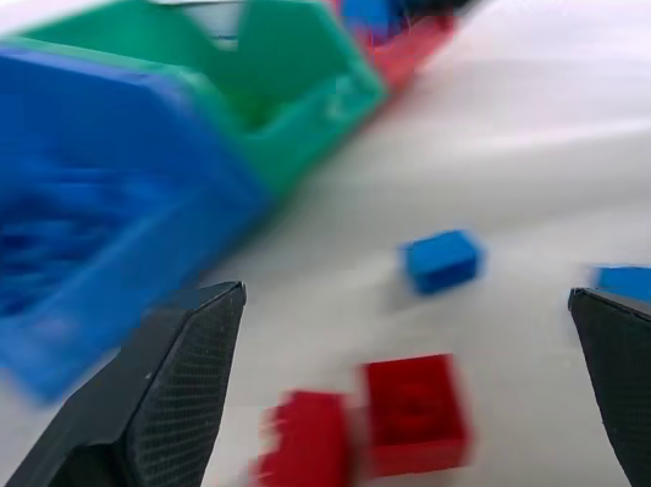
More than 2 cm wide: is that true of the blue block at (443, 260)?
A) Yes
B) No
A) Yes
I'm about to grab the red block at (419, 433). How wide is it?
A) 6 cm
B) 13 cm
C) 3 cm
C) 3 cm
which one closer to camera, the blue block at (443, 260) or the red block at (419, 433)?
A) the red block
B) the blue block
A) the red block
